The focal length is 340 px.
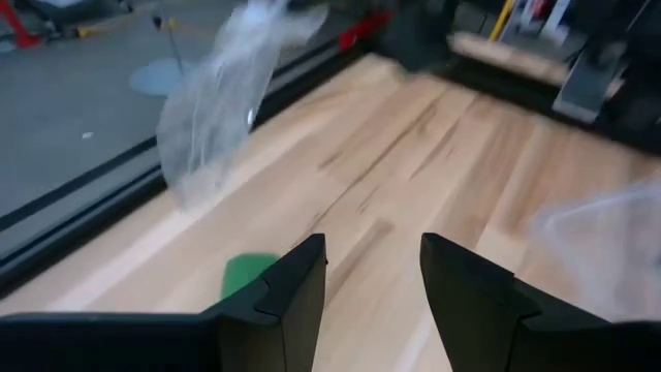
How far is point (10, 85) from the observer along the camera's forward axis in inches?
72.24

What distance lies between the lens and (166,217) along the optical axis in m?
0.308

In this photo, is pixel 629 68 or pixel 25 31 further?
pixel 25 31

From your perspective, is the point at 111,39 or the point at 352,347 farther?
the point at 111,39

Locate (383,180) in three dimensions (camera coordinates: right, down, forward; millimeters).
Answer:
(53, -10, 355)

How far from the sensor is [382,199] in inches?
13.25

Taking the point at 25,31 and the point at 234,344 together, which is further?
the point at 25,31

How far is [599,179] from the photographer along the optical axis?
37.2 centimetres

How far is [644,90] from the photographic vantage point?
1.236 ft

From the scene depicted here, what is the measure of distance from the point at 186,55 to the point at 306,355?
2.439 meters

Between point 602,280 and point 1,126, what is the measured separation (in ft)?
7.497

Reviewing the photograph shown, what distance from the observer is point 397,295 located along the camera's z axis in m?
0.268

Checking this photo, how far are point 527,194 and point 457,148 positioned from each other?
0.092 meters

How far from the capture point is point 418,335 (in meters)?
0.247

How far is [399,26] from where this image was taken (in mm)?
174

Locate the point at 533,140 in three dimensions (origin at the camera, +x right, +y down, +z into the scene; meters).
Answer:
(0.250, -0.062, 0.415)

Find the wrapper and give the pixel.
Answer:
[223,93]

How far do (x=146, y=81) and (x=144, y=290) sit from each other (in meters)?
2.020
